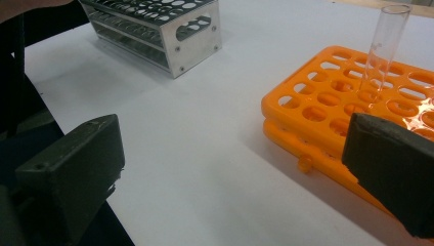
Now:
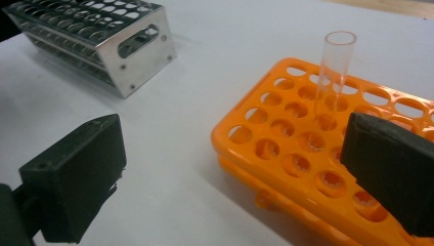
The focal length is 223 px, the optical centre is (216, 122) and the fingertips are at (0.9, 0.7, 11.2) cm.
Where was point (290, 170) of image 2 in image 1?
[337, 131]
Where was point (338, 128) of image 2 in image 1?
[383, 102]
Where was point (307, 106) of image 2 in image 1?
[353, 83]
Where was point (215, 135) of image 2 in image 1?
[266, 101]
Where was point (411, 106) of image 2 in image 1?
out of view
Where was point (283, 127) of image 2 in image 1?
[329, 98]
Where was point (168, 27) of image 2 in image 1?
[219, 19]
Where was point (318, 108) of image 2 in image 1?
[364, 85]
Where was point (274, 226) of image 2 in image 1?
[314, 190]
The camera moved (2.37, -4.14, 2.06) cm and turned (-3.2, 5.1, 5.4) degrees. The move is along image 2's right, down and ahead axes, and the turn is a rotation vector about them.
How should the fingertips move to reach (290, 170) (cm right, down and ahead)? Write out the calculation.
Same point in image 1: (337, 131)
Lens distortion: small
Corrected for the turn = (337, 131) rotated by (3.2, -5.1, -5.4) degrees = (312, 108)
Parallax in y = 108 - 170 = -62 px
Pixels from centre = 108 - 122 = -14 px
Depth = (focal length * move down - pixels from centre * move ahead) / parallax = (223 * (-4.14) - (-14) * 2.06) / (-62) = (-923.22 - (-28.84)) / (-62) = -894.38 / (-62) = 14.4 cm
Right of the camera = (x - centre x) * depth / focal length = (290 - 216) * 14.4 / 223 = 4.8 cm
Down from the camera = (y - centre y) * depth / focal length = (170 - 122) * 14.4 / 223 = 3.1 cm
Offset = (right, down, depth) - fingertips = (4.8, 3.1, 14.4) - (0.9, 0.7, 11.2) = (3.9, 2.4, 3.2) cm
Between the fingers? no
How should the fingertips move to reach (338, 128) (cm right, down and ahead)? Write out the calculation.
Same point in image 1: (383, 102)
Lens distortion: small
Corrected for the turn = (383, 102) rotated by (3.2, -5.1, -5.4) degrees = (352, 77)
Parallax in y = 77 - 128 = -51 px
Pixels from centre = 77 - 122 = -45 px
Depth = (focal length * move down - pixels from centre * move ahead) / parallax = (223 * (-4.14) - (-45) * 2.06) / (-51) = (-923.22 - (-92.7)) / (-51) = -830.52 / (-51) = 16.3 cm
Right of the camera = (x - centre x) * depth / focal length = (338 - 216) * 16.3 / 223 = 8.9 cm
Down from the camera = (y - centre y) * depth / focal length = (128 - 122) * 16.3 / 223 = 0.4 cm
Offset = (right, down, depth) - fingertips = (8.9, 0.4, 16.3) - (0.9, 0.7, 11.2) = (8.0, -0.3, 5.1) cm
Between the fingers? no
